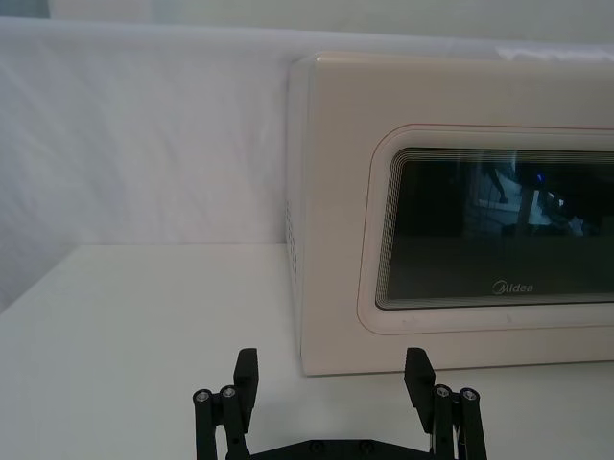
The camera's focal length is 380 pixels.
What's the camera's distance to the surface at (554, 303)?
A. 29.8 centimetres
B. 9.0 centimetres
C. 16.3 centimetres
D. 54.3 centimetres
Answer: A
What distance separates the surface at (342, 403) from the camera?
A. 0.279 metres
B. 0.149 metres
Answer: A
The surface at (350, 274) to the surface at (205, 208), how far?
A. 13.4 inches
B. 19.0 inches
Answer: A
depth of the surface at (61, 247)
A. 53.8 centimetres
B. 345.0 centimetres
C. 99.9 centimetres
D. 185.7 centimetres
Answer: A
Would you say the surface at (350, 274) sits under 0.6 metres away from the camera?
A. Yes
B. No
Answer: A
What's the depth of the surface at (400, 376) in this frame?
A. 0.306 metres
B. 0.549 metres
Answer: A
